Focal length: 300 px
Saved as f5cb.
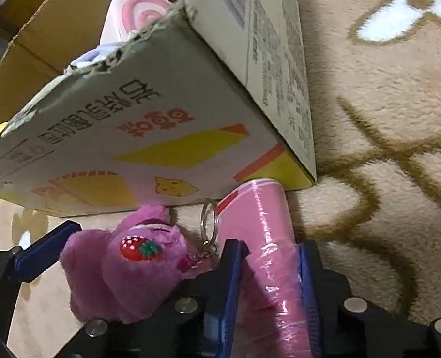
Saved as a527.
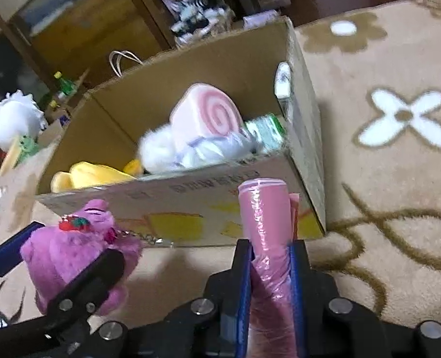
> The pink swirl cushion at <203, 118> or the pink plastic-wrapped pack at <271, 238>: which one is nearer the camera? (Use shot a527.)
the pink plastic-wrapped pack
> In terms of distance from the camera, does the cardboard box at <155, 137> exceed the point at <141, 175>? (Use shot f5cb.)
no
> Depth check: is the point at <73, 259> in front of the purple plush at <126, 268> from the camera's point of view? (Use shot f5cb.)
no
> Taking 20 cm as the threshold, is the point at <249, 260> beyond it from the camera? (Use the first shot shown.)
no
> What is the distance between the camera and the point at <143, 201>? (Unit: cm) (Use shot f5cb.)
16.9 cm
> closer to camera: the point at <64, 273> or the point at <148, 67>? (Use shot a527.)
the point at <64, 273>
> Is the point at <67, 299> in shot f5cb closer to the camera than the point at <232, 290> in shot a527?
no
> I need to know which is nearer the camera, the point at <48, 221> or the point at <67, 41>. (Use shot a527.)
the point at <48, 221>
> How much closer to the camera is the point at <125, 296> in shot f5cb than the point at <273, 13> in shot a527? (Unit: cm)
99.7 cm
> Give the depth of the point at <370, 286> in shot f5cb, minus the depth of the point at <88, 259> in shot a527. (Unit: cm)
-3.9 cm
